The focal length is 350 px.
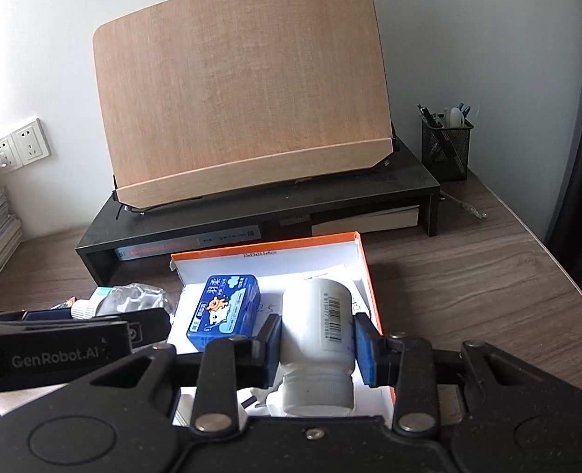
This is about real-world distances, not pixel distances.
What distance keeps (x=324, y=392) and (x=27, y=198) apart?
780 mm

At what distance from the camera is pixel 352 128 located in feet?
1.396

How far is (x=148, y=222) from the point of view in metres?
0.437

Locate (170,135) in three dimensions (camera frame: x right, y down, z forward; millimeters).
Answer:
(-160, -133, 428)

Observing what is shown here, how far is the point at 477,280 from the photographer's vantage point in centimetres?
35.5

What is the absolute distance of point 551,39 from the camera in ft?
1.475

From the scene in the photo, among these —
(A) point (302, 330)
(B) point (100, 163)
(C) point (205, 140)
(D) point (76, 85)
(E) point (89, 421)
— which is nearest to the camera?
(E) point (89, 421)

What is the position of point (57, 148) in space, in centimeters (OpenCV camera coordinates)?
(-45.5, -16.9, 54.8)

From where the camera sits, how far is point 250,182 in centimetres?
43.7

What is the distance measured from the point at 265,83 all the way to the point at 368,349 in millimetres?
383

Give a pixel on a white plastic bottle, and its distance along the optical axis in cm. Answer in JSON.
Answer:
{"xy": [318, 322], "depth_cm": 12.4}

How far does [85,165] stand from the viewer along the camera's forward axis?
1.879 ft

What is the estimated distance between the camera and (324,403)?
0.353ft

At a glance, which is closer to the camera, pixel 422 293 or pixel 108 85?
pixel 422 293

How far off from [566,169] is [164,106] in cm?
82.4

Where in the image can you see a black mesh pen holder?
[446,149]

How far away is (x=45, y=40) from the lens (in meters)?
0.432

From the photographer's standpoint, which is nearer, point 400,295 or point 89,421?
point 89,421

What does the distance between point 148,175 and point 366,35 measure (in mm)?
342
